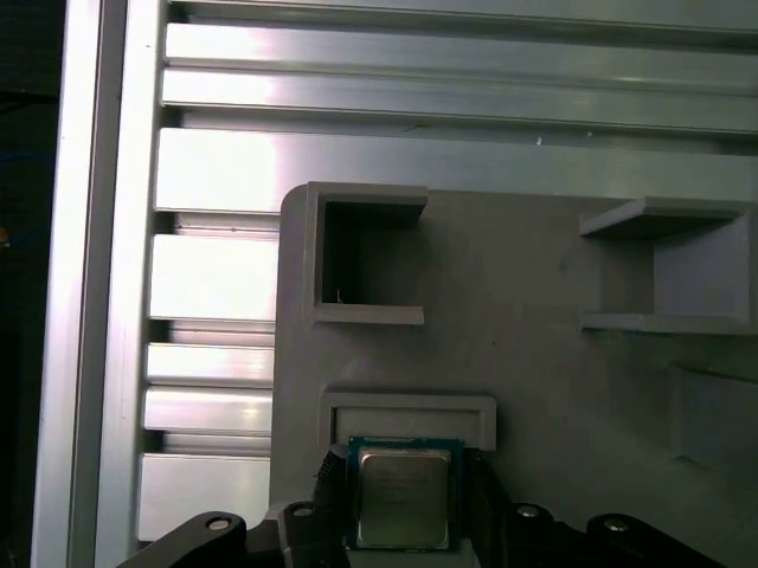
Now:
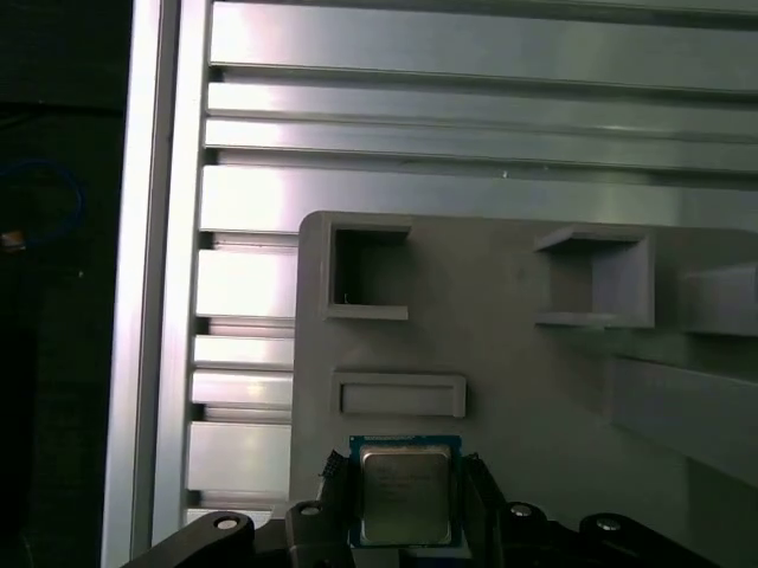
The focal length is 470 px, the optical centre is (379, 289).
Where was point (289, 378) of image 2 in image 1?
[268, 397]
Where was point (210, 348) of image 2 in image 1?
[168, 360]
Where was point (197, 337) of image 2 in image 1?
[151, 346]
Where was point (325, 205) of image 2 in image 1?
[314, 176]
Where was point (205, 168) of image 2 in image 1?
[162, 131]
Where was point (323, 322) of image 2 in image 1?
[311, 327]
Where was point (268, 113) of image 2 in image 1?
[243, 62]
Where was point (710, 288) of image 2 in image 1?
out of view
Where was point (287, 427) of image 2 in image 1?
[265, 460]
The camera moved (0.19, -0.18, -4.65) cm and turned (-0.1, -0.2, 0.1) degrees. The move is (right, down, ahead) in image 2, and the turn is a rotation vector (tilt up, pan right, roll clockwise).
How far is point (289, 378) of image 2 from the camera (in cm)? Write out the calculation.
Match in image 1: (268, 397)
Lens distortion: small
Without the rotation = (268, 397) rotated by (0.1, 0.2, -0.1) degrees = (270, 396)
Shift in x = 270 − 289 = -19 px
Pixels from centre = 270 − 379 = -109 px
Depth = (focal length × move right − pixels from centre × move ahead) / shift = (470 × 0.19 − (-109) × (-4.65)) / (-19) = (89.3 − 506.85) / (-19) = -417.55 / (-19) = 22.0 cm
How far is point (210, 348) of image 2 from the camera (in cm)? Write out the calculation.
Match in image 1: (168, 360)
Lens distortion: small
Without the rotation = (168, 360) rotated by (0.1, 0.2, -0.1) degrees = (170, 359)
Shift in x = 170 − 210 = -40 px
Pixels from centre = 170 − 379 = -209 px
Depth = (focal length × move right − pixels from centre × move ahead) / shift = (470 × 0.19 − (-209) × (-4.65)) / (-40) = (89.3 − 971.85) / (-40) = -882.55 / (-40) = 22.1 cm
